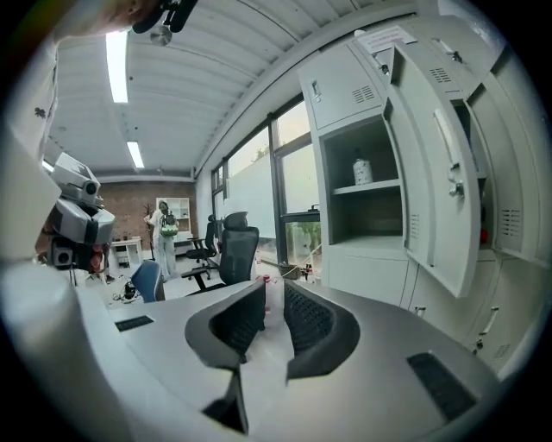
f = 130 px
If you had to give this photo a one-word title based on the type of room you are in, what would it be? Office
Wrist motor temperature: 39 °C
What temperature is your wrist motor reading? 39 °C
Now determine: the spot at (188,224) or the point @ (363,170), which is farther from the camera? The spot at (188,224).
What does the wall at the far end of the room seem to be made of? Brick
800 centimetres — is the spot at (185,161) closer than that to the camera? Yes.
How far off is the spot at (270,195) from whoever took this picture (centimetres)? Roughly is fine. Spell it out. One hundred eighty-three centimetres.
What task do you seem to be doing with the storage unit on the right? Possibly opening or closing a locker door
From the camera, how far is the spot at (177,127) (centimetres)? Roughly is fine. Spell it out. One hundred eighty centimetres.
